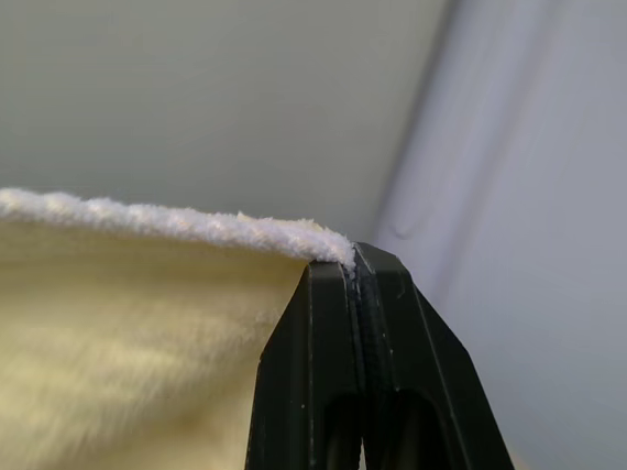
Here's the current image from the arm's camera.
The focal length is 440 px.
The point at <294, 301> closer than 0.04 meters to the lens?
No
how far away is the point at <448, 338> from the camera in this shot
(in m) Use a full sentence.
In this image, the depth of the point at <448, 338> is roughly 0.069 meters.
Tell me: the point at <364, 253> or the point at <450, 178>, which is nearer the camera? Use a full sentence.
Of the point at <364, 253> and the point at <450, 178>, the one in front from the camera's view is the point at <364, 253>.
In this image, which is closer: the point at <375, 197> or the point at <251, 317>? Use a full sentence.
Of the point at <375, 197> and the point at <251, 317>, the camera is closer to the point at <251, 317>.
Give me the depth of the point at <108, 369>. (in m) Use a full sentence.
From the viewpoint of this photo, the point at <108, 369> is 0.095 meters away.
